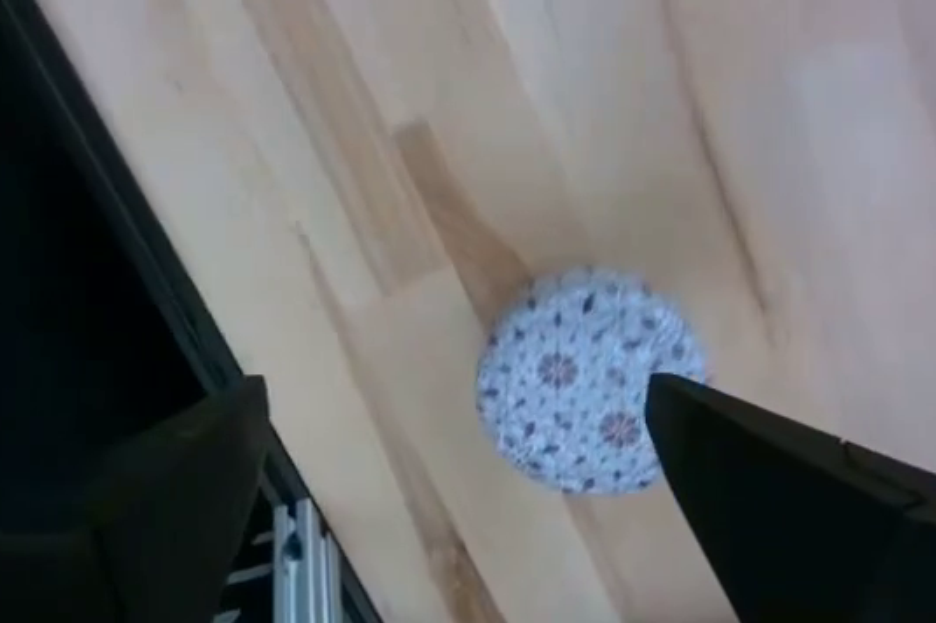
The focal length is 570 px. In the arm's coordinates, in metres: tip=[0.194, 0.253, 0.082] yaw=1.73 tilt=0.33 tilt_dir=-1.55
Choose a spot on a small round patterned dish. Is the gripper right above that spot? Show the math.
Small round patterned dish: pixel (590, 331)
Where the gripper would land: (514, 328)
Offset right in the image ≈ 0.019 m
Offset up in the image ≈ 0.001 m
Image right, in the arm's axes = (cos(yaw), sin(yaw)) = (cos(1.73), sin(1.73)) = (-0.159, 0.987)
Image up, in the arm's axes = (-sin(yaw), cos(yaw)) = (-0.987, -0.159)
Move = offset right * image right + offset up * image up = 0.019 * (-0.159, 0.987) + 0.001 * (-0.987, -0.159) = (-0.004, 0.019) m
New position = tip + move = (0.194, 0.253) + (-0.004, 0.019) = (0.190, 0.272) m
Distance to move = sqrt((-0.004)^2 + 0.019^2) = 0.019 m
Lined up (within 0.02 m)? 0.019 < 0.02, so yes
